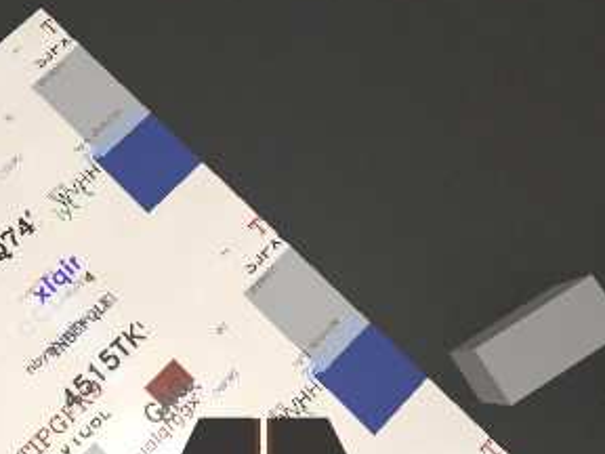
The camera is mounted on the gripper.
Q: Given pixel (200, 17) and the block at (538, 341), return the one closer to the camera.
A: The block at (538, 341)
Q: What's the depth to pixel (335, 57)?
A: 0.272 m
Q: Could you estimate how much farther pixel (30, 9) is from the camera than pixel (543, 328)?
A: 0.043 m
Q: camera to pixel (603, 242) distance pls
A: 0.262 m
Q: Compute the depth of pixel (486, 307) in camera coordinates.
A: 0.251 m
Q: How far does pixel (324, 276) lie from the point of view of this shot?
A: 0.248 m
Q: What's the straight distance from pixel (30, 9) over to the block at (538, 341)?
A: 0.247 m
